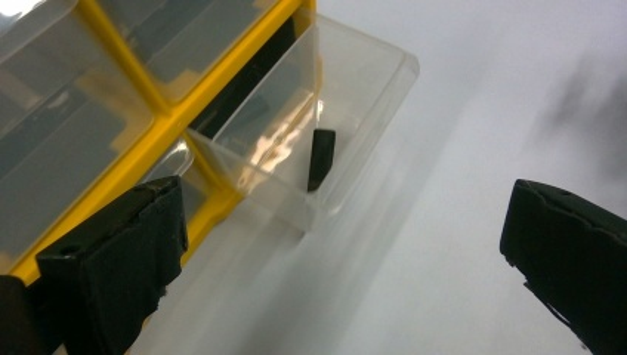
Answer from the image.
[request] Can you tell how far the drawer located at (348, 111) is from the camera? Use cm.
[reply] 30.5 centimeters
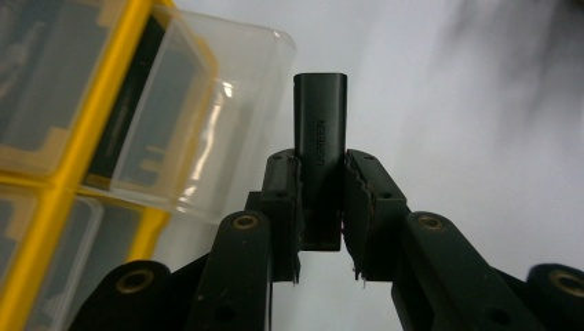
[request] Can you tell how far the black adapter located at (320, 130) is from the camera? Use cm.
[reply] 9.1 centimeters
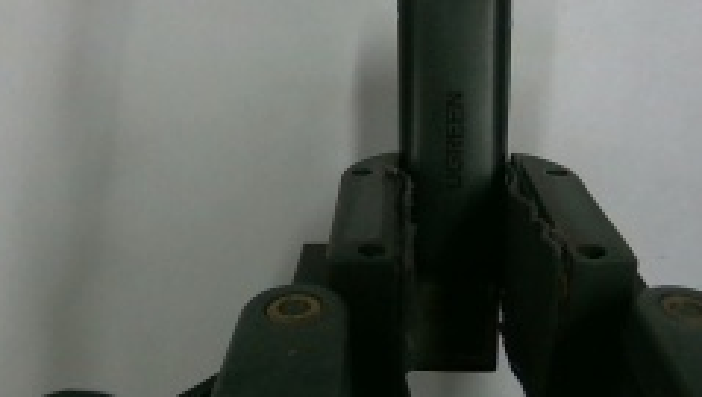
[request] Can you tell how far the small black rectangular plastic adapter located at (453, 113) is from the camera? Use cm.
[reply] 8.9 centimeters
